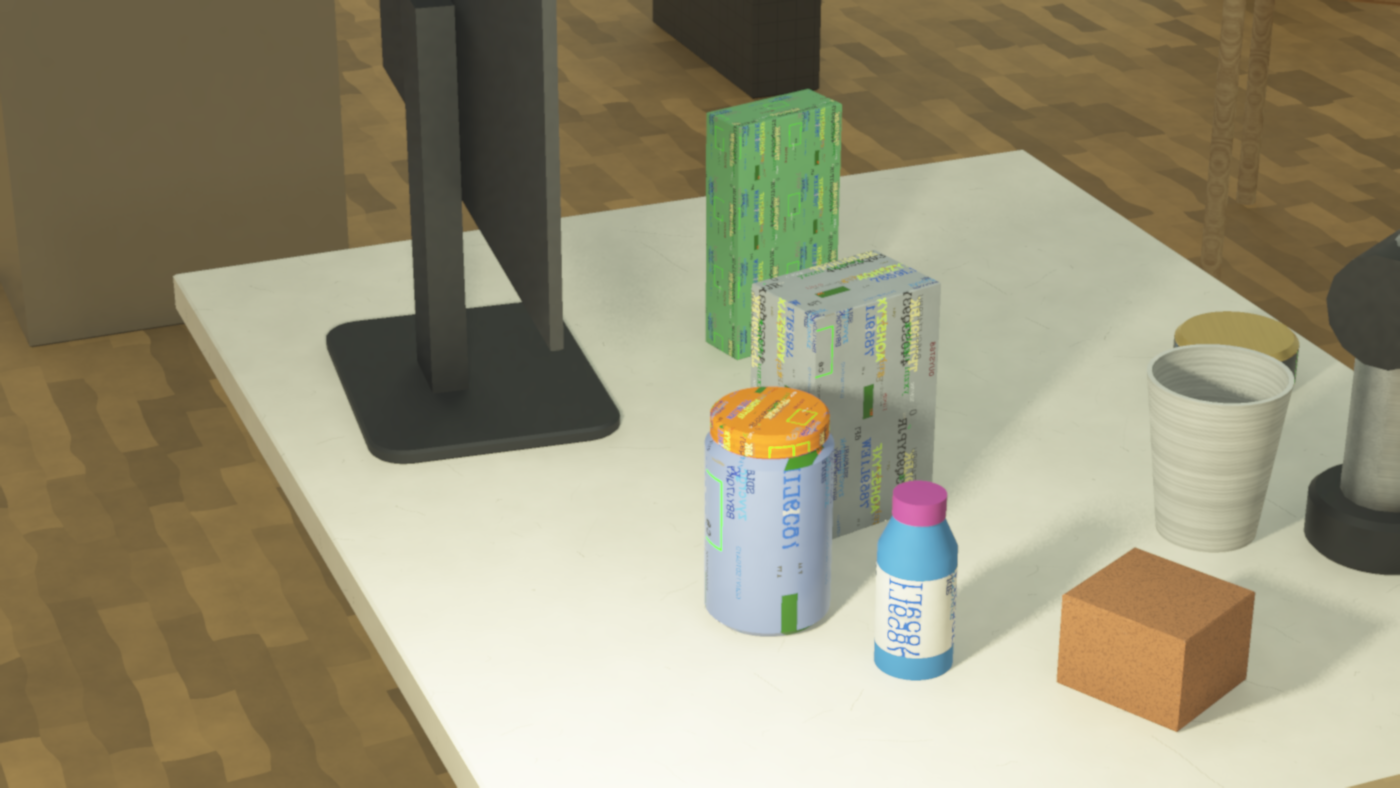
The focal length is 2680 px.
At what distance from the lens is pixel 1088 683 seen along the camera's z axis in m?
1.484

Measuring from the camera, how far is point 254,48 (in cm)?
337.7

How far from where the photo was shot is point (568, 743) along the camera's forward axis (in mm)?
1443

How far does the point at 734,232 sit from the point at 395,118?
243.9 cm

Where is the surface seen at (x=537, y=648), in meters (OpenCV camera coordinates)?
(-0.093, 0.145, 1.533)

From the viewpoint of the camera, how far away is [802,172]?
6.106ft

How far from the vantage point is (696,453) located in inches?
69.19

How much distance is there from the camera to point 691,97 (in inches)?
169.66

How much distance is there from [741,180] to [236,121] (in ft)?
5.589

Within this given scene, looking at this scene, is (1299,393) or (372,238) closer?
(1299,393)

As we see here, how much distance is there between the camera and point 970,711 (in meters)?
1.473

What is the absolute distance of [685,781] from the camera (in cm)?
141.1

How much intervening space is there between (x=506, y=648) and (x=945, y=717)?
0.255 m

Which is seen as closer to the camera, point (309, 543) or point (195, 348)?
point (309, 543)

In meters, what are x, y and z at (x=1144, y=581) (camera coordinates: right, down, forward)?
(0.247, 0.104, 1.488)

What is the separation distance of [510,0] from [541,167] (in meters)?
0.104

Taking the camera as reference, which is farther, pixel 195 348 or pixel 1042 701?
pixel 195 348
